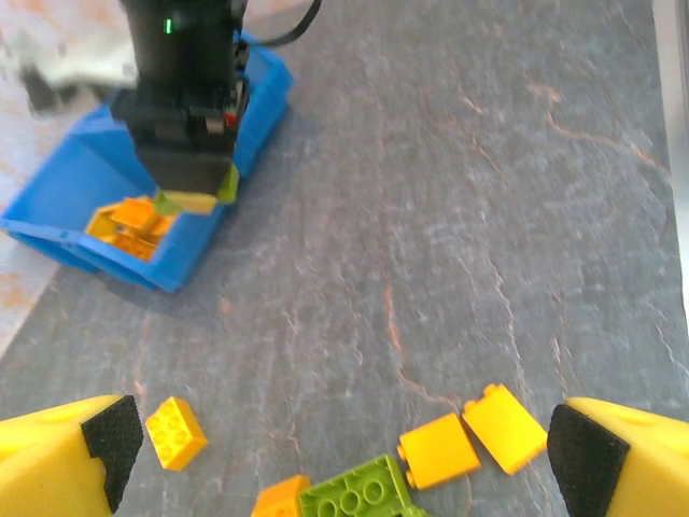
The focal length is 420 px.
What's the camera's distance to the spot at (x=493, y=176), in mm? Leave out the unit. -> 358
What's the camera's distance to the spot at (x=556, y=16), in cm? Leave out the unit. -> 42.8
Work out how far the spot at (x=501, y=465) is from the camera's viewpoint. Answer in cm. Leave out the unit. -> 23.5
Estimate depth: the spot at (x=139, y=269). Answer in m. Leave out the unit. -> 0.392
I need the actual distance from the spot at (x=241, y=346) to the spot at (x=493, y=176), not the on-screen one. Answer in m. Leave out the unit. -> 0.265
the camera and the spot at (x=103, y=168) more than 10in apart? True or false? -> True
